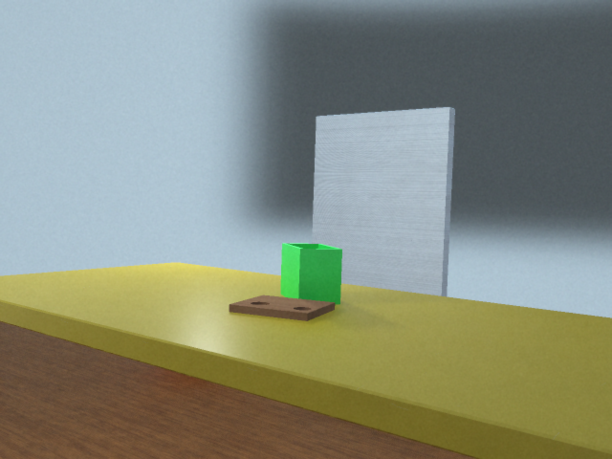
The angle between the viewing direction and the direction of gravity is 87 deg.
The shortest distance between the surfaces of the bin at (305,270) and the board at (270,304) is 5 mm.
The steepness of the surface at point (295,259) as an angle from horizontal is 90 deg.
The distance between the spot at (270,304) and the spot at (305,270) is 89 mm.
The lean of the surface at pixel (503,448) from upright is 0 deg.
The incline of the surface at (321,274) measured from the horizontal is 90 deg.
